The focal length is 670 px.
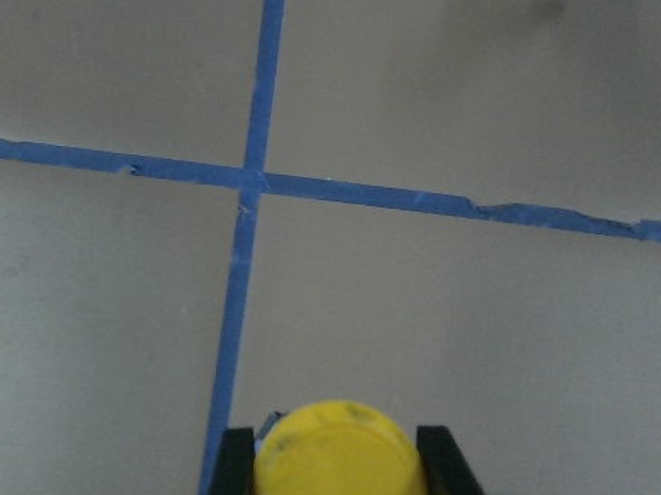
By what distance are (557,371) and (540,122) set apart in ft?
0.390

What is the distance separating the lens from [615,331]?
328 mm

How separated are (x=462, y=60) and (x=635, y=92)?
3.26 inches

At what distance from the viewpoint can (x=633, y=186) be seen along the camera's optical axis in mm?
324

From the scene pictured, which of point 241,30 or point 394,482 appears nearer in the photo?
point 394,482

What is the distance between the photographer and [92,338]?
31.6 centimetres

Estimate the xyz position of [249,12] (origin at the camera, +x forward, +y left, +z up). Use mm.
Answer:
(312, 38, 112)

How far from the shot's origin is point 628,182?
1.064 feet

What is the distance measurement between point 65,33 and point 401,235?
0.188 m

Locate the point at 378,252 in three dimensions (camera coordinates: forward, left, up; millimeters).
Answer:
(321, -23, -2)

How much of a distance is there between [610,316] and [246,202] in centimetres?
18.1

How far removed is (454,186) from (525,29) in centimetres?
8.1

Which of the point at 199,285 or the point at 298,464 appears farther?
the point at 199,285

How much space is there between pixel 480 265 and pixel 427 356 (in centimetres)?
5.1

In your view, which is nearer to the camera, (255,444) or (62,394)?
(255,444)

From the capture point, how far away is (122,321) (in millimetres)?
317

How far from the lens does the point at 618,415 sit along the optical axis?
0.330 m

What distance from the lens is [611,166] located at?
32.4 cm

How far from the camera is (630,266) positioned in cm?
32.6

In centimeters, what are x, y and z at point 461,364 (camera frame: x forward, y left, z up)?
(32.5, -6.2, -5.6)

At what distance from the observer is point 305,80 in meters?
0.315
